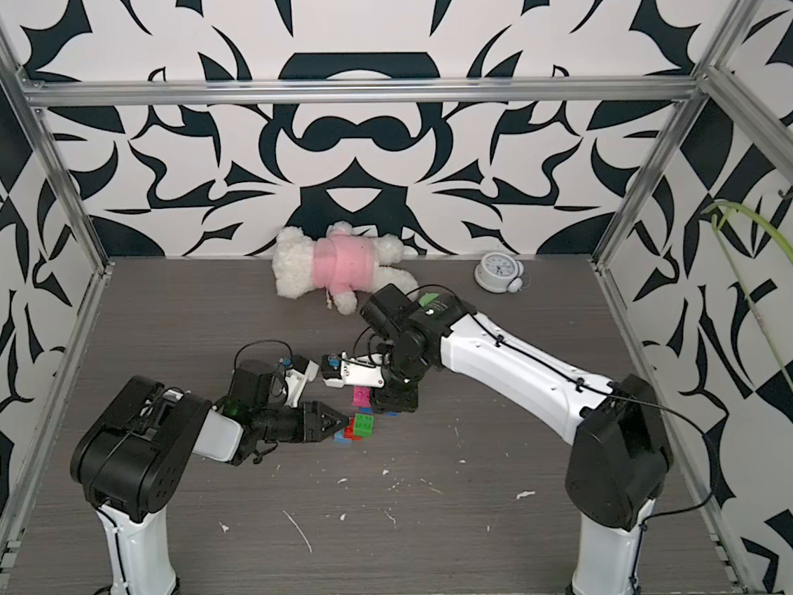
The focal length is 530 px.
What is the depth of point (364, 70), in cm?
94.0
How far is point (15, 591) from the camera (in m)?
0.80
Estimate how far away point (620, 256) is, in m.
1.23
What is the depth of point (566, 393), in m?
0.52
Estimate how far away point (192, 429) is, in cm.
54.9
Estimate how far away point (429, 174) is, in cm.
111.2
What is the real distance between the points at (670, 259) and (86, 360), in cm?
117.6
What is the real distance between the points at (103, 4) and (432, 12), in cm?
52.8
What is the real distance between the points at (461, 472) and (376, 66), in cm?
72.1
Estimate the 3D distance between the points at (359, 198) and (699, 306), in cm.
67.3
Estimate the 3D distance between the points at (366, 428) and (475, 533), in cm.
23.9
